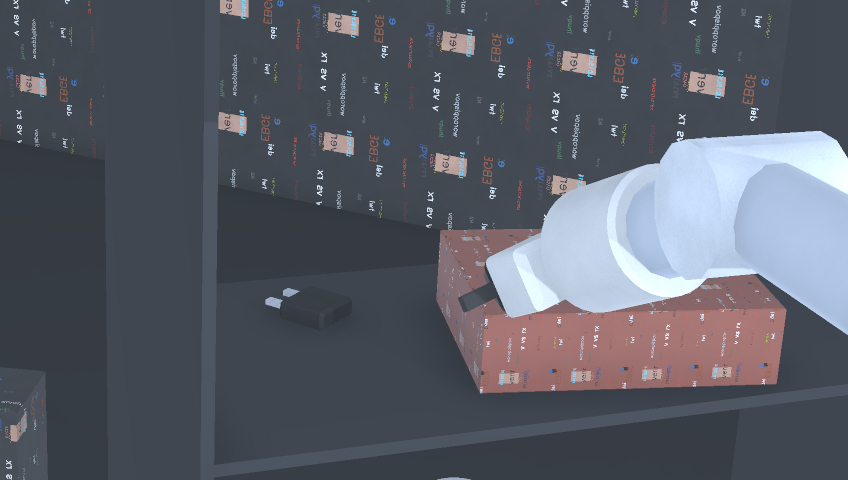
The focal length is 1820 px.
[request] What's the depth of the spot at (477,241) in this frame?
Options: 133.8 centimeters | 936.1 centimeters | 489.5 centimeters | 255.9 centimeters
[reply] 133.8 centimeters
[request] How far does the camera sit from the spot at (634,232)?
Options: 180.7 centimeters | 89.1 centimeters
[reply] 89.1 centimeters
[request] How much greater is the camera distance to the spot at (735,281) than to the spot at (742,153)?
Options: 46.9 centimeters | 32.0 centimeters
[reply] 46.9 centimeters
